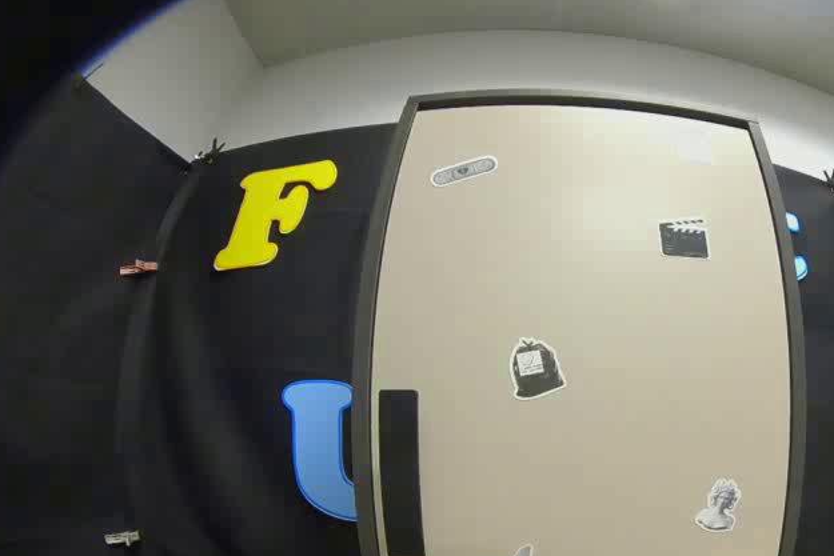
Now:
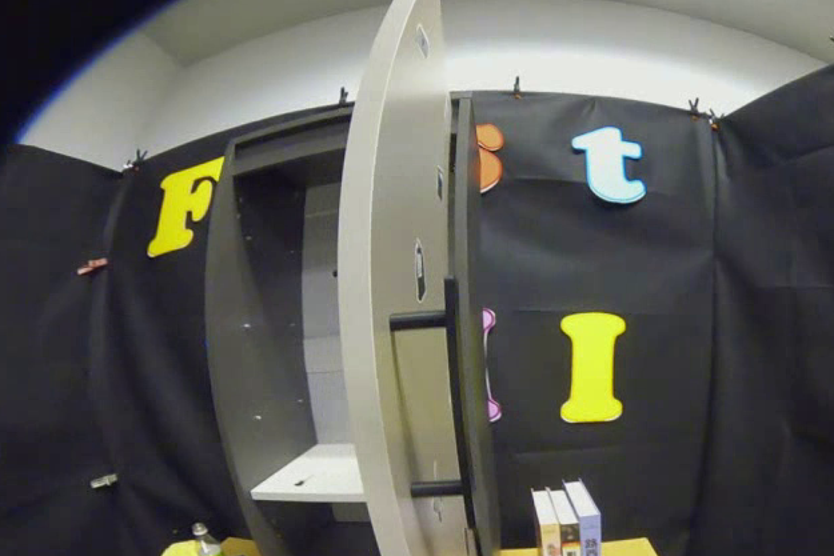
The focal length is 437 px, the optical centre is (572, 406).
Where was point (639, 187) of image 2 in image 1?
[803, 264]
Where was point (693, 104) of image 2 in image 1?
[829, 176]
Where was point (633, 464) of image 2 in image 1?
out of view
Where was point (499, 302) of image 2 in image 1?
hidden
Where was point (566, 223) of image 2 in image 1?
hidden
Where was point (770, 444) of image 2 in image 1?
out of view
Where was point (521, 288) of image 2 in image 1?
hidden
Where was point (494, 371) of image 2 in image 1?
hidden
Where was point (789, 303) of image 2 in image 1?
out of view
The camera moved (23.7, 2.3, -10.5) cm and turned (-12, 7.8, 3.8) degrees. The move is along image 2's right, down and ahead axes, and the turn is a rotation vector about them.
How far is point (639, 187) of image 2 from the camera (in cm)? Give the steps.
In image 1: (803, 264)
Lens distortion: too large to triangulate
Depth ≈ 103.6 cm
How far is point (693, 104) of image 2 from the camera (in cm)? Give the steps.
In image 1: (829, 176)
Lens distortion: too large to triangulate
Depth ≈ 101.5 cm
